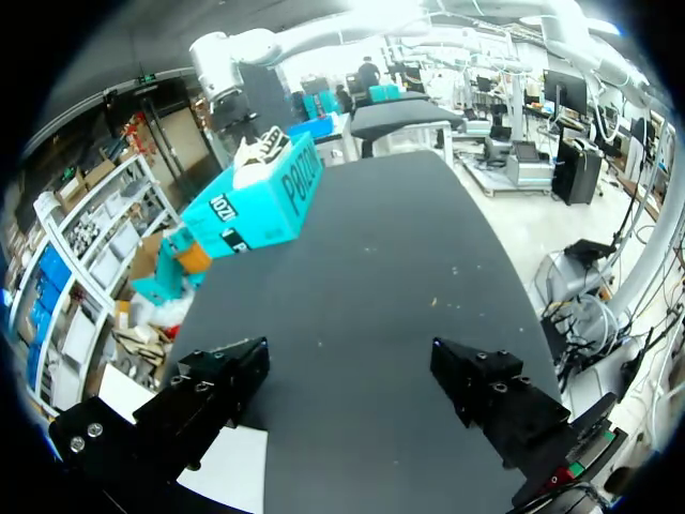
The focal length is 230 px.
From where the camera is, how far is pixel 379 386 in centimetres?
24.7

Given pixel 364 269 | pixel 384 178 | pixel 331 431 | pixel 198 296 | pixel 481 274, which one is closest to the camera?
pixel 331 431

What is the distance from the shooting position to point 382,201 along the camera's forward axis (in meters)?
0.521

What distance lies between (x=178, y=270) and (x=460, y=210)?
186.4 cm

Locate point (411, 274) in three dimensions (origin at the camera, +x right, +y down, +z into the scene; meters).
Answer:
(0.100, 0.018, 0.354)

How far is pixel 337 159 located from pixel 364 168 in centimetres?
87.4

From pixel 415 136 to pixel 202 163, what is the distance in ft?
10.810

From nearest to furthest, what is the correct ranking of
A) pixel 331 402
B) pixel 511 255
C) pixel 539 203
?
pixel 331 402, pixel 511 255, pixel 539 203

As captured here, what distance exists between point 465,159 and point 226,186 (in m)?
2.290

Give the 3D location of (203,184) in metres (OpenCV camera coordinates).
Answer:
(-2.365, -1.283, 2.976)

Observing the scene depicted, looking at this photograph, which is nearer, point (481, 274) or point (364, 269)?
point (481, 274)

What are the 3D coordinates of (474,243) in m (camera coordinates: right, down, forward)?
(0.225, -0.036, 0.361)

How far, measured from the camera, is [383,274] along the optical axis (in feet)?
1.208

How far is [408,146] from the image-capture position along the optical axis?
2626mm

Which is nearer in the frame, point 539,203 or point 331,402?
point 331,402

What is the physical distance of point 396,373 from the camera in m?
0.253

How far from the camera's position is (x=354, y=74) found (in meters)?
3.291

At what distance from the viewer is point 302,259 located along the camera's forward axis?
0.449 meters

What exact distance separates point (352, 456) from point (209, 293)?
1.482ft

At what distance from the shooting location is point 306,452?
201mm

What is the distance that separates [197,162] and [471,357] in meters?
4.034

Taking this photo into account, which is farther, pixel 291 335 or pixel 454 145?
pixel 454 145

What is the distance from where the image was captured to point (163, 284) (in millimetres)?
1196
